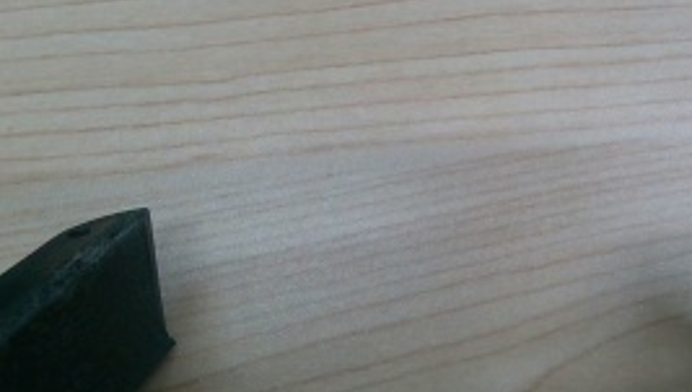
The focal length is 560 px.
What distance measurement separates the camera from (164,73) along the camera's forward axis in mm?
126

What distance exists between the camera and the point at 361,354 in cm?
9.7

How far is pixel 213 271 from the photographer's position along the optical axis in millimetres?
105

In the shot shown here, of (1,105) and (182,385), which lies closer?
(182,385)

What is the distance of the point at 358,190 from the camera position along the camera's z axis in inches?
4.37

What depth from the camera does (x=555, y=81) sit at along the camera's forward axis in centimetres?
12.0

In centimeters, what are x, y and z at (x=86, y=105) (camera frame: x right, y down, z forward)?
(-5.4, -1.9, 12.3)

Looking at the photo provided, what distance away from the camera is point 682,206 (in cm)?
10.5

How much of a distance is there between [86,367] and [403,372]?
0.049m

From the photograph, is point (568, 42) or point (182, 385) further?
point (568, 42)

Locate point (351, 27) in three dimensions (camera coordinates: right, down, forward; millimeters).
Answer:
(1, -38, 130)

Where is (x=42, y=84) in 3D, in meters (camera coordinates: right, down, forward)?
(-0.065, -0.024, 0.126)

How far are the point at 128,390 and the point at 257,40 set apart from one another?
0.081m

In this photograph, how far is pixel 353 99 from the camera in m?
0.121

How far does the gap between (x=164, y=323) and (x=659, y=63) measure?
0.376 ft

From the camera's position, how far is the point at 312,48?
5.02 inches

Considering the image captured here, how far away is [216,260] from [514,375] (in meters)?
0.057

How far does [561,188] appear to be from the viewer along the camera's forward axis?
0.357 feet

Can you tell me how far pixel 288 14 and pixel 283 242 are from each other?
5.6 centimetres

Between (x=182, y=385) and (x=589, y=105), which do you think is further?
(x=589, y=105)

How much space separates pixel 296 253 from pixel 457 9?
0.069 meters
